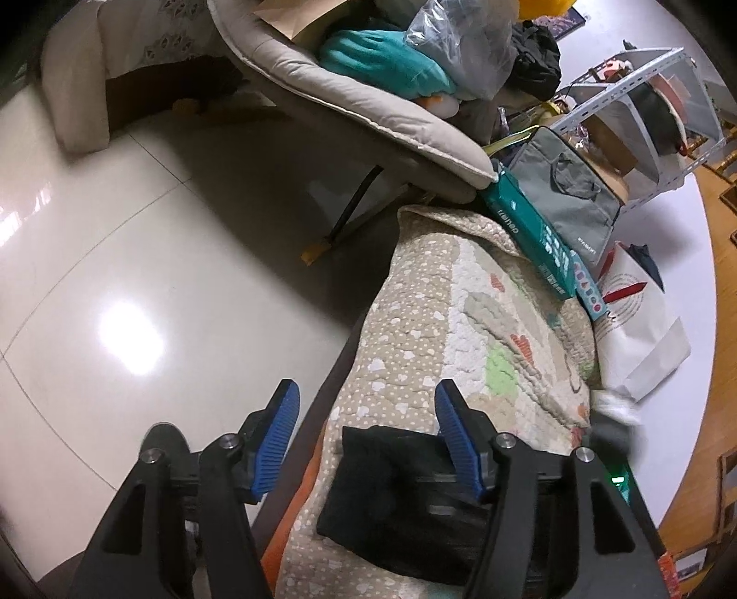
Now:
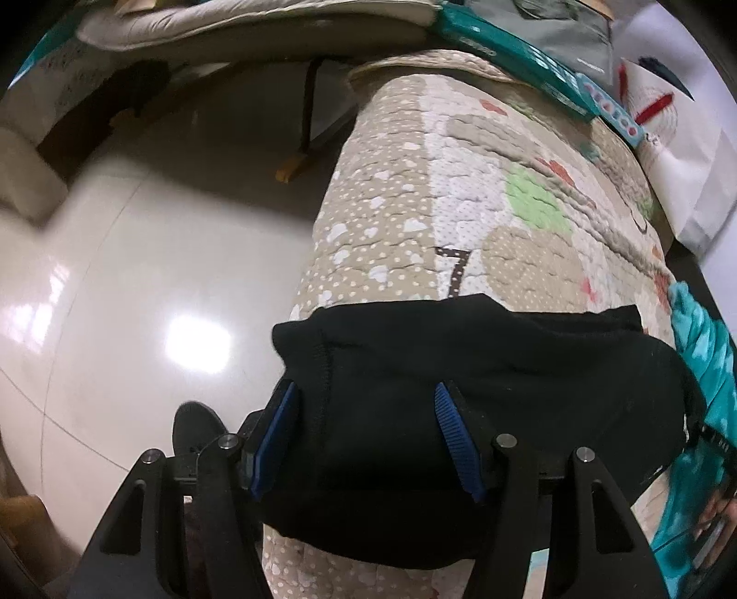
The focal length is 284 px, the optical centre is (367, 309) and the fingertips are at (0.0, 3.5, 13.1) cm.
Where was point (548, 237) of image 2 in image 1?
[500, 401]
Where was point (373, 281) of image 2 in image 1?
[398, 411]
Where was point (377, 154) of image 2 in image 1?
[415, 312]
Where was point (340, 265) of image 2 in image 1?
[377, 393]
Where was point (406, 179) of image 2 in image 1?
[431, 343]
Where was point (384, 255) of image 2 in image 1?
[408, 396]
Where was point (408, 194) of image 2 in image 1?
[430, 357]
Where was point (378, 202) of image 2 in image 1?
[409, 355]
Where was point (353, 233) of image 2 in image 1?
[389, 373]
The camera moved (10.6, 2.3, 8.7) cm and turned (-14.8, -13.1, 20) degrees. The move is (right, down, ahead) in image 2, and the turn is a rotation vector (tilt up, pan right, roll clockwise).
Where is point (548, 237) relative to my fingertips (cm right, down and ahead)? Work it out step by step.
Same point in image 1: (500, 401)
Lens distortion: large, but it mostly cancels out here
Corrected for the turn = (500, 401) rotated by (14.8, 13.1, -20) degrees = (598, 265)
Disparity in x = 598 - 548 = 50 px
Pixels from centre = 598 - 367 = 231 px
Depth = (focal length * move right - pixels from centre * move ahead) / disparity = (284 * 10.6 - 231 * 8.7) / 50 = (3010.4 - 2009.7) / 50 = 1000.7 / 50 = 20.0 cm
Right of the camera: about 15.4 cm
Down from the camera: about -6.2 cm
From the fingertips = (right, down, depth) - fingertips = (15.4, -6.2, 20.0) - (0.0, 3.5, 13.1) = (15.4, -9.7, 6.9) cm
If I closed now, would that point be between the fingertips? no
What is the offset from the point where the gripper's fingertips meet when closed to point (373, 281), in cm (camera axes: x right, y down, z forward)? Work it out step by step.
Same point in image 1: (398, 411)
Lens distortion: small
Corrected for the turn = (398, 411) rotated by (14.8, 13.1, -20) degrees = (484, 311)
Disparity in x = 484 - 373 = 111 px
Pixels from centre = 484 - 367 = 117 px
Depth = (focal length * move right - pixels from centre * move ahead) / disparity = (284 * 10.6 - 117 * 8.7) / 111 = (3010.4 - 1017.9) / 111 = 1992.5 / 111 = 18.0 cm
Right of the camera = (x - centre x) * depth / focal length = (373 - 367) * 18.0 / 284 = 0.4 cm
Down from the camera = (y - centre y) * depth / focal length = (281 - 309) * 18.0 / 284 = -1.8 cm
From the fingertips = (right, down, depth) - fingertips = (0.4, -1.8, 18.0) - (0.0, 3.5, 13.1) = (0.4, -5.3, 4.9) cm
If I closed now, would that point be between the fingertips? no
